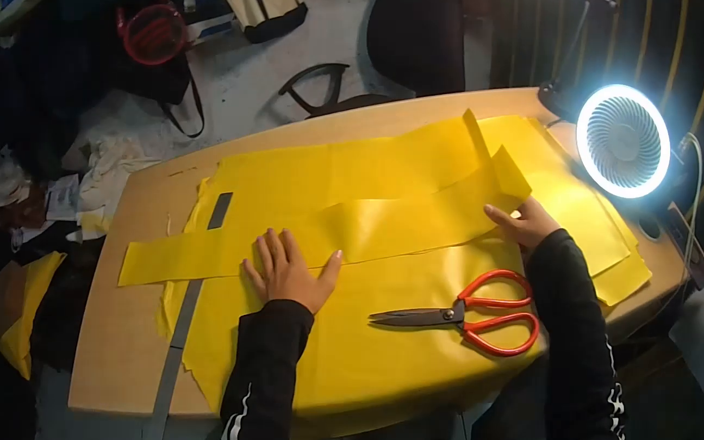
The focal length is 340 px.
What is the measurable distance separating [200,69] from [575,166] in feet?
4.18

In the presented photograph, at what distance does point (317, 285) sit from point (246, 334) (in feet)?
0.36

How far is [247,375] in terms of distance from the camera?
1.071 feet

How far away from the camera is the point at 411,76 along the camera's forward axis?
3.728 ft

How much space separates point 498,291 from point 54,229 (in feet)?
5.73

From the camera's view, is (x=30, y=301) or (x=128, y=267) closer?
(x=128, y=267)

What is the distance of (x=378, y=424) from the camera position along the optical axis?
51.0 cm

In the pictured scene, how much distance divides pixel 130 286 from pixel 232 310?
0.22 metres

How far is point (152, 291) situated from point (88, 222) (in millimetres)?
1077

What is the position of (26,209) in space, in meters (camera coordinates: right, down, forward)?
(-1.624, -0.108, 1.084)

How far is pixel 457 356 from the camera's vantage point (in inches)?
13.83

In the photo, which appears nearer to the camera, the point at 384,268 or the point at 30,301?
the point at 384,268

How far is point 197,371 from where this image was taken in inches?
14.47

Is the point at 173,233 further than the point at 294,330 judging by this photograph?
Yes

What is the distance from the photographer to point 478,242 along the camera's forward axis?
443 mm

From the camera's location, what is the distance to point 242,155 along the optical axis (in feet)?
2.17

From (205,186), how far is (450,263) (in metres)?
0.47

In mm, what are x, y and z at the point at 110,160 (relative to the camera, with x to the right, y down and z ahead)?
(-1083, -302, 1222)

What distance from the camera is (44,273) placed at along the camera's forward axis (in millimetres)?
892

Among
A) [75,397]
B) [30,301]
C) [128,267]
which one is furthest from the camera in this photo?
[30,301]

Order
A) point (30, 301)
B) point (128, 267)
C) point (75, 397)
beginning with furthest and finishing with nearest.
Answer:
point (30, 301) → point (128, 267) → point (75, 397)

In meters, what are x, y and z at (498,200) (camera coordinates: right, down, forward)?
(0.215, -0.032, 0.456)

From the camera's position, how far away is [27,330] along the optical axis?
29.68 inches
